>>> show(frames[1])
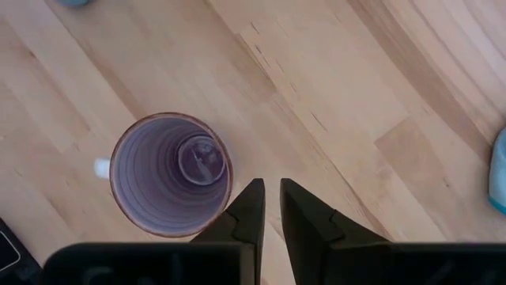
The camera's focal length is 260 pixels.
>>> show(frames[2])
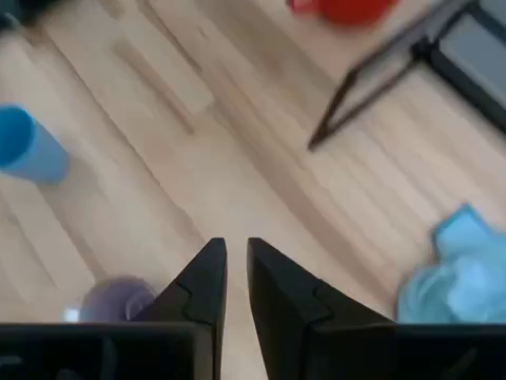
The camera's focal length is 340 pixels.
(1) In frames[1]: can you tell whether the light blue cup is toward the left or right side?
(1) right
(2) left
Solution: 1
